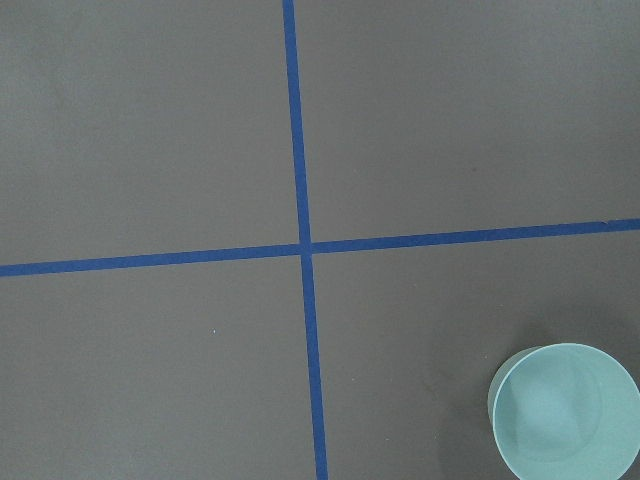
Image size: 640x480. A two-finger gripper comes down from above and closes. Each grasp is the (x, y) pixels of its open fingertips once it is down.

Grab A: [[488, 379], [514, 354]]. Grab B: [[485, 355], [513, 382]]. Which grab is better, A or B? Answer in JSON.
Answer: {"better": "B", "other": "too_narrow"}

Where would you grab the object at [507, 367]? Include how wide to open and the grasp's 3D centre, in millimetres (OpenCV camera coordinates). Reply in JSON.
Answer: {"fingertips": [[487, 355], [514, 378]], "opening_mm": 30, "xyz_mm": [154, 106, 395]}

